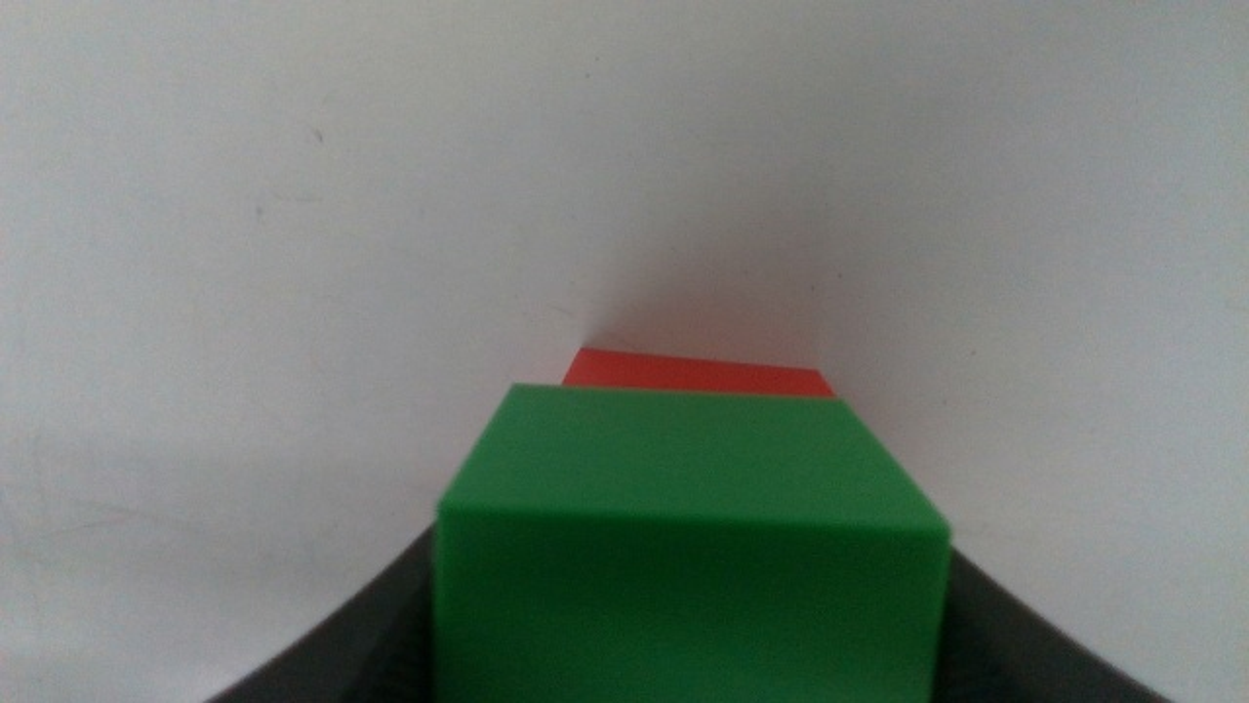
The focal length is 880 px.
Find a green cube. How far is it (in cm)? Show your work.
Location: (691, 553)
Endpoints: (438, 543), (949, 543)
Size in pixels = 949 − 438 = 511 px
Physical size ≈ 4.9 cm
Distance from the camera = focal length × physical size ÷ size in pixels = 880 × 4.9 ÷ 511 = 8.4 cm
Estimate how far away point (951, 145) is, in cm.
16.7
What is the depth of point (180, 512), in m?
0.187
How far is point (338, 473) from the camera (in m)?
0.184
